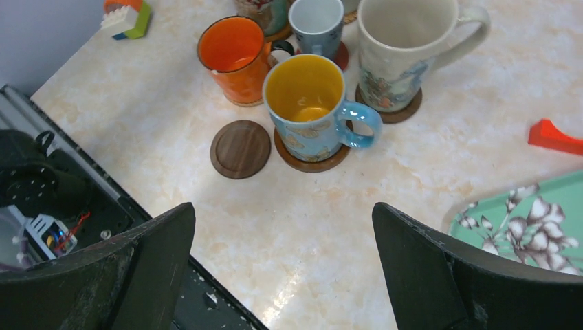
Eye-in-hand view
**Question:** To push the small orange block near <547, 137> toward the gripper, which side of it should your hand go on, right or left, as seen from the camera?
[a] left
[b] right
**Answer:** b

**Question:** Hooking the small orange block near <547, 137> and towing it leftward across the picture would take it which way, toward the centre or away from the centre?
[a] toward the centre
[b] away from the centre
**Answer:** a

